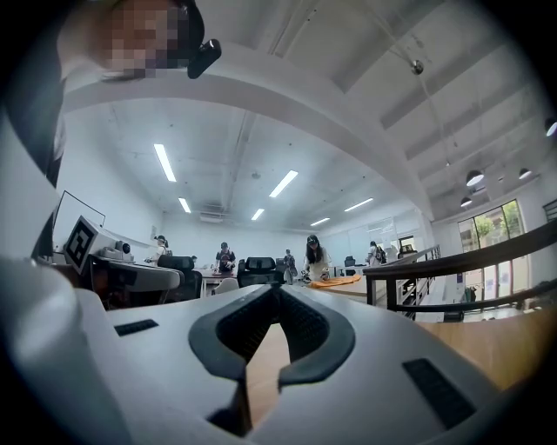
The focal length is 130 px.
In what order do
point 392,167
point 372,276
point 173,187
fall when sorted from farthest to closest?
point 173,187 → point 392,167 → point 372,276

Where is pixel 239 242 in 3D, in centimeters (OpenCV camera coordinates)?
(-181.7, 104.1, 615.0)

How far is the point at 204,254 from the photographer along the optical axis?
17.470 ft

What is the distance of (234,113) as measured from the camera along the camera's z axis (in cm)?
203.2

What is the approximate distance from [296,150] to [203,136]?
2309 millimetres

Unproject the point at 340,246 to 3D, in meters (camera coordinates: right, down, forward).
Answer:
(3.119, 1.279, 6.042)

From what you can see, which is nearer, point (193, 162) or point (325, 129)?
point (325, 129)

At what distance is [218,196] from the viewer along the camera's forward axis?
479.1cm

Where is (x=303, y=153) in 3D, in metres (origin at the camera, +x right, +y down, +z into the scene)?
(0.712, -1.854, 3.352)

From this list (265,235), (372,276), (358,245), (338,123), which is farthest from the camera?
(265,235)

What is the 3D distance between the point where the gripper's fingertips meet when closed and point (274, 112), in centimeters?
121.1

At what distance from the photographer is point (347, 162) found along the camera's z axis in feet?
11.856

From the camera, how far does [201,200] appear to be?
4.894m

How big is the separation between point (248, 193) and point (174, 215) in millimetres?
3801

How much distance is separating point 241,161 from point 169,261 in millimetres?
3110

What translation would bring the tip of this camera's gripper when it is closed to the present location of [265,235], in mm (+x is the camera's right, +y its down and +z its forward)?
(-639, 752, 6649)

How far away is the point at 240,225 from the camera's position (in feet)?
21.087

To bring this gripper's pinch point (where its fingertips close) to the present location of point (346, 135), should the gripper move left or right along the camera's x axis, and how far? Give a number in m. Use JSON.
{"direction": "right", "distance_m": 0.690}

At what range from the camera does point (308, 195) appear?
17.984ft

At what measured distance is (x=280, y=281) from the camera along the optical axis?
1499mm

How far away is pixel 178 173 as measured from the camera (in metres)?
3.293

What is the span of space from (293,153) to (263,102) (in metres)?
2.754

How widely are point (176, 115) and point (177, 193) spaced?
3180 millimetres

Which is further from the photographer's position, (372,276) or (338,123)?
(338,123)

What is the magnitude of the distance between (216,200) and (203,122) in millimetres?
3309

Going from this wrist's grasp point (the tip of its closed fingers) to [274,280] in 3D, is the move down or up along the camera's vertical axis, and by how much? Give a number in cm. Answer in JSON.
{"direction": "down", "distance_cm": 65.7}

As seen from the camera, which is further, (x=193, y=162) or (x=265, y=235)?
(x=265, y=235)
